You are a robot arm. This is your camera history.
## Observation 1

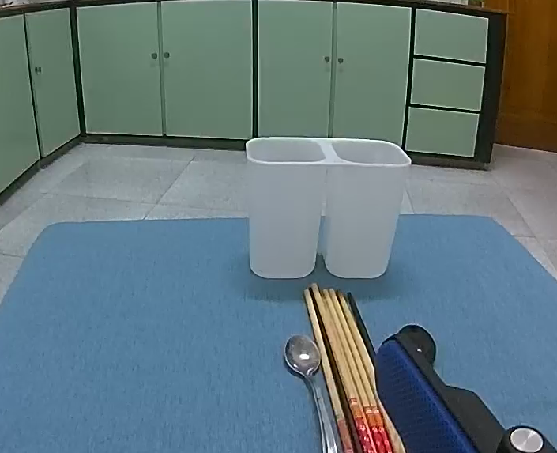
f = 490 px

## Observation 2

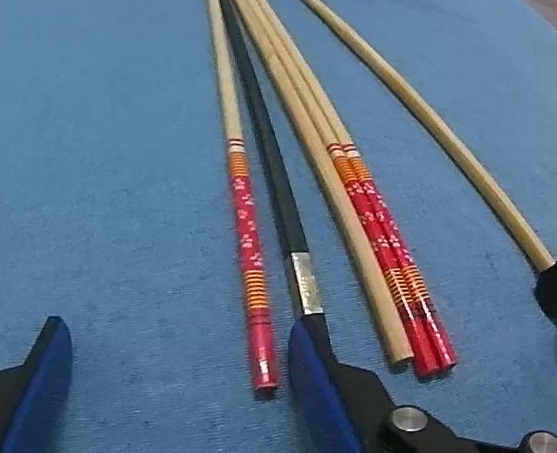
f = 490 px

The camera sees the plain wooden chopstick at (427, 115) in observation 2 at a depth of twenty centimetres.
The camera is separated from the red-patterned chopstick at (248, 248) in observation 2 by fourteen centimetres.
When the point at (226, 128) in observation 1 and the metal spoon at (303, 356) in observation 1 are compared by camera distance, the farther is the point at (226, 128) in observation 1.
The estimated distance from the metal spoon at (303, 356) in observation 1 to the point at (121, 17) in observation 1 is two hundred twenty-one centimetres.
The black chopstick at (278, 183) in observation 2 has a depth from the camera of sixteen centimetres.
